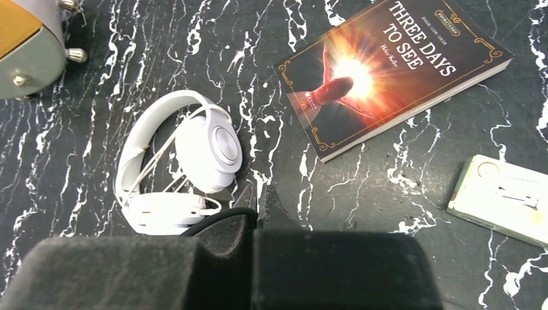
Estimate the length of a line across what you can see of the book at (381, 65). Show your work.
Actual span ≈ 21.0 cm
Edge pixels: (295, 110), (470, 20)
Span in pixels = √((470 − 295)² + (110 − 20)²) = 197 px
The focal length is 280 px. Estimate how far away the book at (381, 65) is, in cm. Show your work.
Depth = focal length × actual span / span in pixels = 280 × 21.0 / 197 = 29.8 cm
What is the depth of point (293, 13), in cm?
37.9
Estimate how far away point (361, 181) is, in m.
0.312
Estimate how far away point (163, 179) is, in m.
0.402
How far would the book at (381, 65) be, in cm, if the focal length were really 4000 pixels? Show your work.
Depth = focal length × actual span / span in pixels = 4000 × 21.0 / 197 = 426.4 cm
